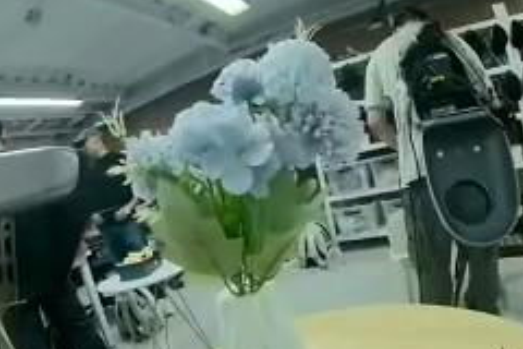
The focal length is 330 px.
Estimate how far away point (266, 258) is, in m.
0.22
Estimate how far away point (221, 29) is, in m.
3.73
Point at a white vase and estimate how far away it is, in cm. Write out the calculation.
Position in the image: (256, 328)
Edges: (221, 331), (295, 331)
Size in pixels = 295 - 221 = 74 px
Actual size ≈ 5.6 cm
Depth = focal length * actual size / size in pixels = 330 * 5.6 / 74 = 25.0 cm
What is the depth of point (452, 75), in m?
1.09
